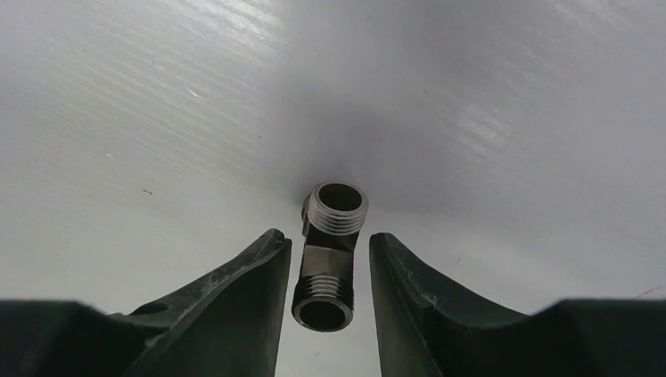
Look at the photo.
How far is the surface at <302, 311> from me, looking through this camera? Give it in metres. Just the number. 0.126
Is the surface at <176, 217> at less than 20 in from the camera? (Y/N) Y.
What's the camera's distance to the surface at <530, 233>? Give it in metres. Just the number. 0.168
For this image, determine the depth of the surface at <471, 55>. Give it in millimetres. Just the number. 124
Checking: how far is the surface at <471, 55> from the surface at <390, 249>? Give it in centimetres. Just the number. 6.8
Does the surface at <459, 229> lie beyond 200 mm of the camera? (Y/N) N.
